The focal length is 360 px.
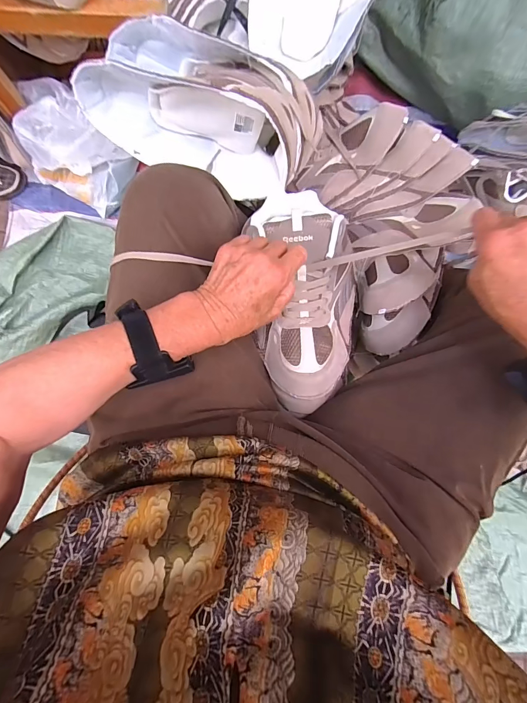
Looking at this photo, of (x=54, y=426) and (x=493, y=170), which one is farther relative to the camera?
(x=493, y=170)

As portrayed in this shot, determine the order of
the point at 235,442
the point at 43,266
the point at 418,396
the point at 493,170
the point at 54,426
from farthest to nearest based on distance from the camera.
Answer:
the point at 43,266
the point at 493,170
the point at 418,396
the point at 235,442
the point at 54,426

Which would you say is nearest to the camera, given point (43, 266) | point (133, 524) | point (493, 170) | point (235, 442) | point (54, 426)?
point (133, 524)

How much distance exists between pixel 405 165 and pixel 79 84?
395mm

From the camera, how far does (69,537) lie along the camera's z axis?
0.709 ft

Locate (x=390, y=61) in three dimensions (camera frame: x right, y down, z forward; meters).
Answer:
(0.271, -0.620, 0.763)

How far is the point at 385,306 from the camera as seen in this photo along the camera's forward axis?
0.455m

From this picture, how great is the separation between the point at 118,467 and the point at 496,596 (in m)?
0.793

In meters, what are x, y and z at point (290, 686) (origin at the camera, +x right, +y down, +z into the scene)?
(0.013, 0.166, 0.177)

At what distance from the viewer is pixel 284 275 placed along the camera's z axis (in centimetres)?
33.7

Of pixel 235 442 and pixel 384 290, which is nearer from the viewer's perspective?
pixel 235 442

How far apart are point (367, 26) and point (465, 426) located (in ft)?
2.776

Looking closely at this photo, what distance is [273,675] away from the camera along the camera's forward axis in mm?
179

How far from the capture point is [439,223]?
455mm

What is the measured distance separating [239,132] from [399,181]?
0.715 feet

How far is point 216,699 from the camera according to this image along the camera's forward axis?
161mm

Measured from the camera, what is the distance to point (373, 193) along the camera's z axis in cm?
48.4

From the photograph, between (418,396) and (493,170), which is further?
(493,170)

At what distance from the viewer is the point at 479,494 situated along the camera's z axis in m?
0.363

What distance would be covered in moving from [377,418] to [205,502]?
0.233 metres

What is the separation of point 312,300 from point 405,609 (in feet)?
1.013

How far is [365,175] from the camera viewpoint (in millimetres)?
481

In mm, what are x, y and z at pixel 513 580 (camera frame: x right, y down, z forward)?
(507, 463, 723)
